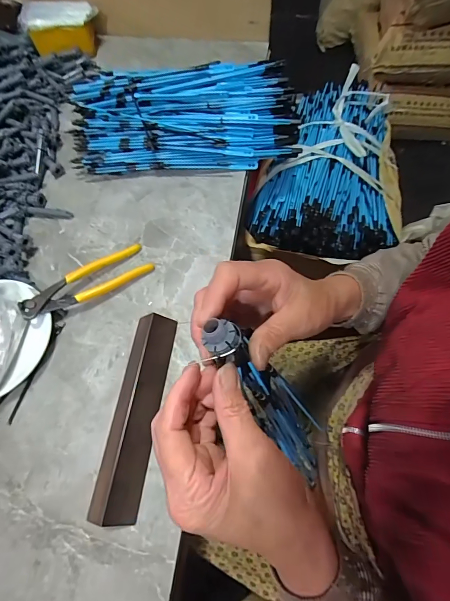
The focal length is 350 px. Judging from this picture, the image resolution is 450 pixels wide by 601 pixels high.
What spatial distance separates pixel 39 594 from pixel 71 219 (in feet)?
1.449

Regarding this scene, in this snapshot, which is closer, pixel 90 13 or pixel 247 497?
pixel 247 497

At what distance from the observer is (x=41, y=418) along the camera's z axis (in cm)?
41.2

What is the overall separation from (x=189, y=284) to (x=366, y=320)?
22.6 centimetres

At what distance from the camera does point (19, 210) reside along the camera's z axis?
1.700 feet

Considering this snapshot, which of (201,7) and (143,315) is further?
(201,7)

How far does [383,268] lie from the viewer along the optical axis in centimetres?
36.1

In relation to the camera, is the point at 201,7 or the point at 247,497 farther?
the point at 201,7

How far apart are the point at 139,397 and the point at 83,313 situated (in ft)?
0.472

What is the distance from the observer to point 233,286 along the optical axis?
0.818 feet

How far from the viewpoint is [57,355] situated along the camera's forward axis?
1.454ft

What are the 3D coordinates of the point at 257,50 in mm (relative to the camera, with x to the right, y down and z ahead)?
(69, -527, 728)

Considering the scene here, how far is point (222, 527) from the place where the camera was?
0.656 ft

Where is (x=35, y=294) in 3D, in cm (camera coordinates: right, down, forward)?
(-24.2, -0.8, 45.8)

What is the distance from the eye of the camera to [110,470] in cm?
36.3

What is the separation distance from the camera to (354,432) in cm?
40.4

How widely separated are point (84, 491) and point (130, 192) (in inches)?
15.92

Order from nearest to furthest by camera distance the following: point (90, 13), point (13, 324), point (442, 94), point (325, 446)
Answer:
point (13, 324)
point (325, 446)
point (90, 13)
point (442, 94)

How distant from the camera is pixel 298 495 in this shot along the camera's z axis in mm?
211

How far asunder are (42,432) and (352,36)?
278.7cm

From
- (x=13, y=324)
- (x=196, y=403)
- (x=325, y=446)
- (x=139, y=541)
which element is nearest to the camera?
(x=196, y=403)

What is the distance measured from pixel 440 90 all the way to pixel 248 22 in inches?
53.92

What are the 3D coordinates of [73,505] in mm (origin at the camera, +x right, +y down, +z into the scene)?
(-155, 210, 373)
